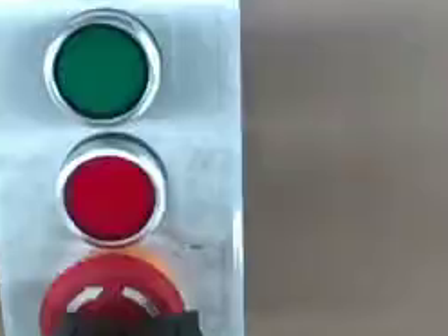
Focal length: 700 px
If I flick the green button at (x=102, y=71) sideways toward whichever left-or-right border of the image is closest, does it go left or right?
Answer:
Left.
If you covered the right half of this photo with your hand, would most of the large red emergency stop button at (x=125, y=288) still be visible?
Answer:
Yes.
